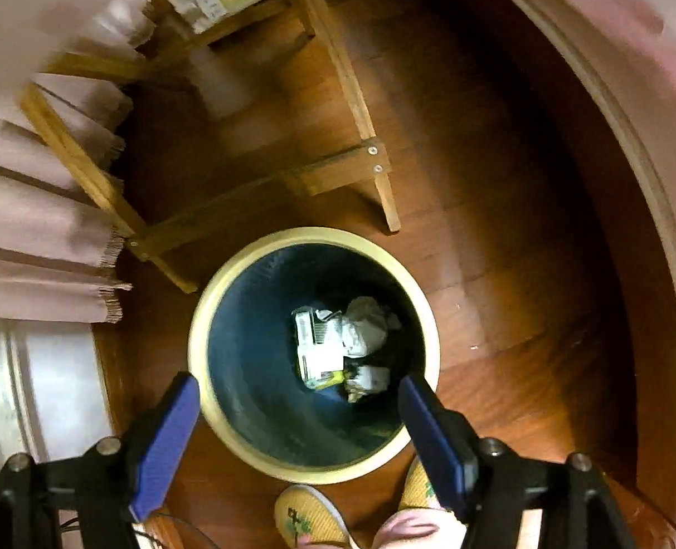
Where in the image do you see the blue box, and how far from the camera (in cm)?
I'd need a view that shows the blue box, and this one doesn't.
Give a pixel on the wastebasket, and its distance along the optical axis in cm.
column 208, row 305, 32.0 centimetres
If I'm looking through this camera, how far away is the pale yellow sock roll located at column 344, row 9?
I can't answer that: there isn't a pale yellow sock roll in the photo.
